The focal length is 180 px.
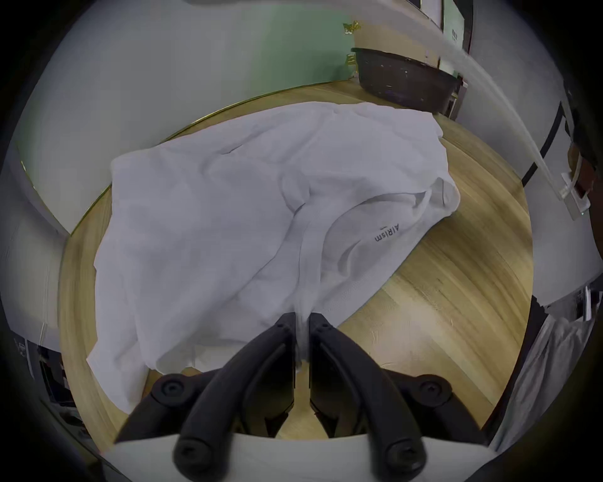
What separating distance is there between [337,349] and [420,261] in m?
0.116

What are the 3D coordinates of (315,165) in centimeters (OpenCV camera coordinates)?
(1.6, -8.8, 19.3)

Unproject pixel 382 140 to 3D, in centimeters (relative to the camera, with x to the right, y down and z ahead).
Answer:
(12.0, -15.0, 22.0)

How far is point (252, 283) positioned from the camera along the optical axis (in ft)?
0.448

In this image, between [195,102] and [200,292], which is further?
[195,102]

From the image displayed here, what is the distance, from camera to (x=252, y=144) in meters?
0.223

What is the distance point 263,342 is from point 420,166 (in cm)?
25.1

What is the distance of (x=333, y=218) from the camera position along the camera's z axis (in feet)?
0.511

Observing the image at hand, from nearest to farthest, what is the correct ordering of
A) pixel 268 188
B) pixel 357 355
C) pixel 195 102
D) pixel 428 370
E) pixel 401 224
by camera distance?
pixel 357 355
pixel 428 370
pixel 401 224
pixel 268 188
pixel 195 102

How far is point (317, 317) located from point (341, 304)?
0.030 meters

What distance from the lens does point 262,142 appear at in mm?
223

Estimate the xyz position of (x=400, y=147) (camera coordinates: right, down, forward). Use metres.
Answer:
(0.142, -0.135, 0.209)

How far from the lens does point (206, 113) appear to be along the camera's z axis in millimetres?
340

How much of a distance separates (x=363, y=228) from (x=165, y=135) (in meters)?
0.485

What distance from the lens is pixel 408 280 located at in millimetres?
129

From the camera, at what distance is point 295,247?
14.8cm

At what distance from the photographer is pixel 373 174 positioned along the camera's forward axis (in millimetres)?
177

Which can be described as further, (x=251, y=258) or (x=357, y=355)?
(x=251, y=258)

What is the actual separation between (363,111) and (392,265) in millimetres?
302

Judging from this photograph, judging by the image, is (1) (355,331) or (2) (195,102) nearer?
(1) (355,331)

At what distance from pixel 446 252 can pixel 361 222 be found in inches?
3.68

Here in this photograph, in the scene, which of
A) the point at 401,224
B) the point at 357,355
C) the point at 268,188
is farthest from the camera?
the point at 268,188

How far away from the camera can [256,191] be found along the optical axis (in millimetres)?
176
